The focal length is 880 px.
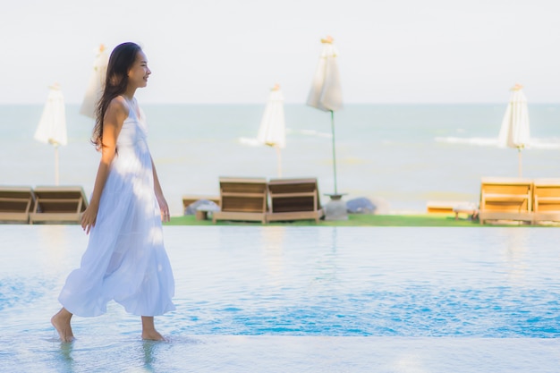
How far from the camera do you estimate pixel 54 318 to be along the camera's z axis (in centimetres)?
416

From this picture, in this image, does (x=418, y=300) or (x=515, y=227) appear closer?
(x=418, y=300)

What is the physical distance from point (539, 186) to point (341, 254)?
431 cm

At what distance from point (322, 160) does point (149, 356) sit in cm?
3857

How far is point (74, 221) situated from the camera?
446 inches

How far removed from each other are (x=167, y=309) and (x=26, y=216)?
781 cm

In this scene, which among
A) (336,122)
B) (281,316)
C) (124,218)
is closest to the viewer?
(124,218)

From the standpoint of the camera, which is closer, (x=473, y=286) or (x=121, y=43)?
(x=121, y=43)

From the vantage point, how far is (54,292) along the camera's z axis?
6.26 meters

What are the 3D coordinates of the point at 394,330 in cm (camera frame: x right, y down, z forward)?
(65, 82, 501)

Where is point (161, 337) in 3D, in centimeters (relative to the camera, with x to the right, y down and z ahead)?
(-55, 71, 413)

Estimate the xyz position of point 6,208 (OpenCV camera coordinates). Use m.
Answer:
(-3.60, 0.29, 11.62)

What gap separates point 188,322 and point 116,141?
160 cm

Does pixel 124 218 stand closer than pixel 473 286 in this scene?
Yes

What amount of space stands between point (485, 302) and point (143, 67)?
3005 millimetres

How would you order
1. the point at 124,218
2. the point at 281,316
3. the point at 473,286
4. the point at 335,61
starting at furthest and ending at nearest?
the point at 335,61 > the point at 473,286 > the point at 281,316 > the point at 124,218

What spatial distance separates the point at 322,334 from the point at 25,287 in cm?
259

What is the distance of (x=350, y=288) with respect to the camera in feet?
21.0

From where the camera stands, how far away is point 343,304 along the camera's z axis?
19.0 ft

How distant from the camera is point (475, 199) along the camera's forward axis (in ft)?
90.6

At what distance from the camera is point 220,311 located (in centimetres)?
556

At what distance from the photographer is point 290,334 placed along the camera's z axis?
492cm

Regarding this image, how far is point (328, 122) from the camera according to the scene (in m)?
59.6
